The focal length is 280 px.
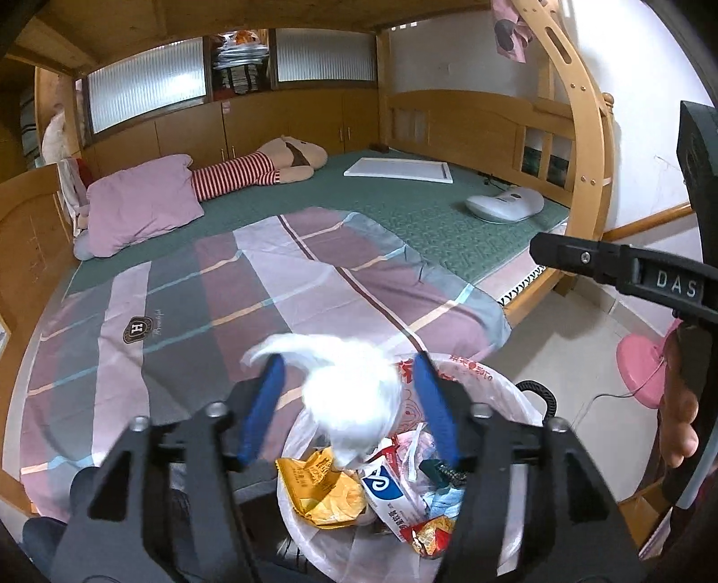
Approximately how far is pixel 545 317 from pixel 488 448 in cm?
114.9

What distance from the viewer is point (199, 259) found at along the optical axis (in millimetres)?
643

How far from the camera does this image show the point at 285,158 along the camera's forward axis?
117.2 centimetres

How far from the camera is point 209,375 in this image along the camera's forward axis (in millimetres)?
365

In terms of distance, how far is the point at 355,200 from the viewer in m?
0.921

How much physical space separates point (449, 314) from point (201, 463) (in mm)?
455

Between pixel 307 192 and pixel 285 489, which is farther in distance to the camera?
pixel 307 192

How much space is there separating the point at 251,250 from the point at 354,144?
1420 millimetres

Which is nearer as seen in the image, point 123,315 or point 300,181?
point 123,315

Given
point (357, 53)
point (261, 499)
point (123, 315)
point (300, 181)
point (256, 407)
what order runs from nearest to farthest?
1. point (256, 407)
2. point (261, 499)
3. point (123, 315)
4. point (300, 181)
5. point (357, 53)

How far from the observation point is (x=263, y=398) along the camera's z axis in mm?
93

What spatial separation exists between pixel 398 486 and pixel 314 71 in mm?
1940

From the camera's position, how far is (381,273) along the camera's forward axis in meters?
0.548

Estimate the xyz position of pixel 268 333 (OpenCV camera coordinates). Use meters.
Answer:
(-0.131, 0.075, 0.435)

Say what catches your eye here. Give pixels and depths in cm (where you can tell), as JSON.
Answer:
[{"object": "striped sheet", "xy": [225, 287], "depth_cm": 54.1}, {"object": "pink pillow", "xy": [139, 211], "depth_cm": 77.9}, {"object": "wooden bedpost", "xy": [579, 148]}, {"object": "white trash bag", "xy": [489, 381], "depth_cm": 27.7}, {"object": "white board", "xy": [400, 173], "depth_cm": 119.6}, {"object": "crumpled white tissue", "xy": [355, 399]}]

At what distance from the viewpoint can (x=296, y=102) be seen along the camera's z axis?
135.5 centimetres

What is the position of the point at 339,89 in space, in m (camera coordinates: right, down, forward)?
(-0.054, -1.273, 1.436)

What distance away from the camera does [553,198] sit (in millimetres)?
927
